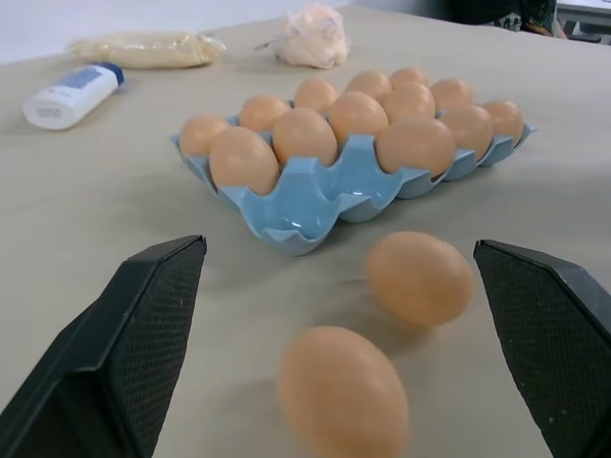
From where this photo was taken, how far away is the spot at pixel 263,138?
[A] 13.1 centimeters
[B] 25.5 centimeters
[B]
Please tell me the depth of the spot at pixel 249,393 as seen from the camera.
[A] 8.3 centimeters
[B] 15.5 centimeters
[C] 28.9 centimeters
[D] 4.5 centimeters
[B]
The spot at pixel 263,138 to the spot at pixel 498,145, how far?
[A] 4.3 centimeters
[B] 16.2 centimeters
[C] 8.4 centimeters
[B]
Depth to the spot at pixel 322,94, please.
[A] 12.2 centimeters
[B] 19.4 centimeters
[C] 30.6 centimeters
[C]
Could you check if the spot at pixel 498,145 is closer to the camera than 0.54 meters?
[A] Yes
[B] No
[A]
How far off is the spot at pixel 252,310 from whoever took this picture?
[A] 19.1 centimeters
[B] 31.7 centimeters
[A]
